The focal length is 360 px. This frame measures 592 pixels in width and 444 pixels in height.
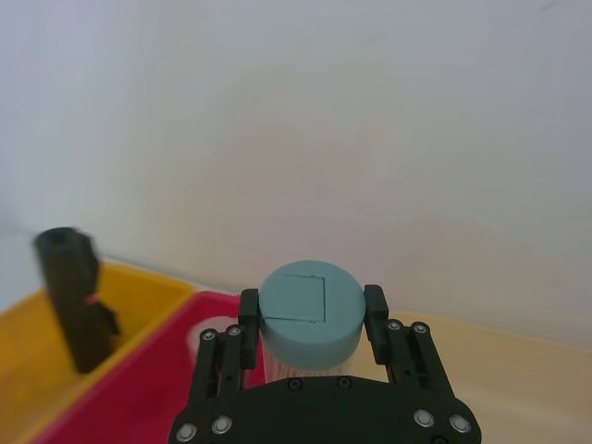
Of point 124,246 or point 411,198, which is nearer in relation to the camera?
point 411,198

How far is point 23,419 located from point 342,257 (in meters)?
0.361

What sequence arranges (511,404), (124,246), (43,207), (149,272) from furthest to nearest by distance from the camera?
(43,207)
(124,246)
(149,272)
(511,404)

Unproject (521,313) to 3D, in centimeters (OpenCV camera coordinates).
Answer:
(23.4, 9.5, 37.7)

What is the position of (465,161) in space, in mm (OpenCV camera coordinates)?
(156, -56, 336)

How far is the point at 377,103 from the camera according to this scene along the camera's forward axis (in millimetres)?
342

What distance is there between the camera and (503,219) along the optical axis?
345mm

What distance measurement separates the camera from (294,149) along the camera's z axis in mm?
399

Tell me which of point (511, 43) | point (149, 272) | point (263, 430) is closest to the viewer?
point (263, 430)

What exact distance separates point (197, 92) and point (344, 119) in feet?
0.580

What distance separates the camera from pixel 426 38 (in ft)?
0.992

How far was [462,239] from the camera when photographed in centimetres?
36.9

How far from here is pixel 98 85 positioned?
471 mm

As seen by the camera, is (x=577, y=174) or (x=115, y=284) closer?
(x=577, y=174)

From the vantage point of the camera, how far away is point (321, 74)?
351mm

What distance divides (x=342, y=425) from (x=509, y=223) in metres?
0.315

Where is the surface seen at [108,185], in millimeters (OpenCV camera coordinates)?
(-287, -55, 548)

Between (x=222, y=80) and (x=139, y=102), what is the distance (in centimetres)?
13.2

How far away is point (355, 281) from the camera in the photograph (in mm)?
170

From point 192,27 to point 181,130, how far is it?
12.0cm

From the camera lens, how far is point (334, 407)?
10.4 cm

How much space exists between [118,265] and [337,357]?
39.4cm

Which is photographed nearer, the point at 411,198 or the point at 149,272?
the point at 411,198
